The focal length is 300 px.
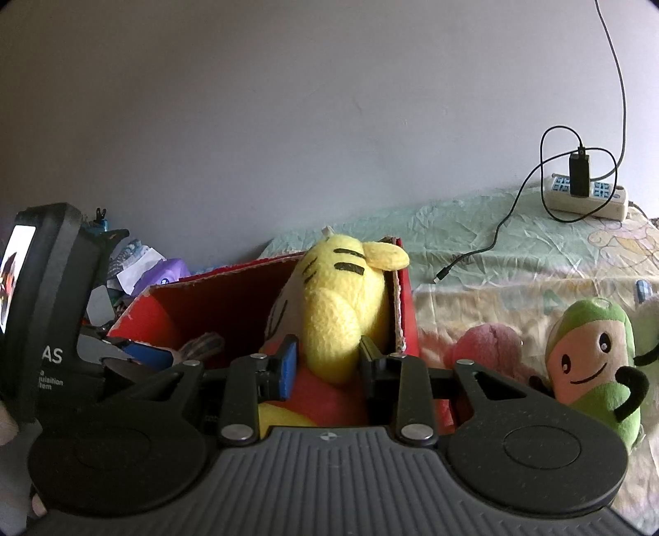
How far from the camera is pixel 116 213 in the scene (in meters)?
0.789

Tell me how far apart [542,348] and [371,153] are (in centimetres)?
47.6

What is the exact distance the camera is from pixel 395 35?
44.1 cm

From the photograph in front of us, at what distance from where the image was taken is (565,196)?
1.330 feet

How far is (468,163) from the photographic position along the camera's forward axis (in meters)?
0.549

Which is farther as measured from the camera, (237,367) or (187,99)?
(187,99)

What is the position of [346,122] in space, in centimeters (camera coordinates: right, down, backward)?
(3.0, -28.7, -55.7)

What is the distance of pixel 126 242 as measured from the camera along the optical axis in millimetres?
672

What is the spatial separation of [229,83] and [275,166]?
0.219 metres

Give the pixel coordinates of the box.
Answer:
(406, 296)

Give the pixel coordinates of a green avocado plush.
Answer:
(593, 363)

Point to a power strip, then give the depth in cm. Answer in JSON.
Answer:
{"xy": [585, 203], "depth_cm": 37.6}

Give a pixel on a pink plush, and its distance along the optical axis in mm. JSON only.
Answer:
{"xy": [490, 346], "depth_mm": 212}

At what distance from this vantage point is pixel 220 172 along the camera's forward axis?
2.172ft

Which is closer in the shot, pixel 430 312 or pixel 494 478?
pixel 494 478

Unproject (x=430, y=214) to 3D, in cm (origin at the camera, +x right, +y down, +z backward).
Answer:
(19.4, -10.6, -57.2)

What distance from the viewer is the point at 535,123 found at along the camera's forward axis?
0.466 m

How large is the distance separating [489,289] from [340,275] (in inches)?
10.49

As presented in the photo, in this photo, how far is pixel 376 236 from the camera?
56.0cm

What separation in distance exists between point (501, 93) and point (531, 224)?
10.46 inches

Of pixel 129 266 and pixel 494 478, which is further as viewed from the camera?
pixel 129 266
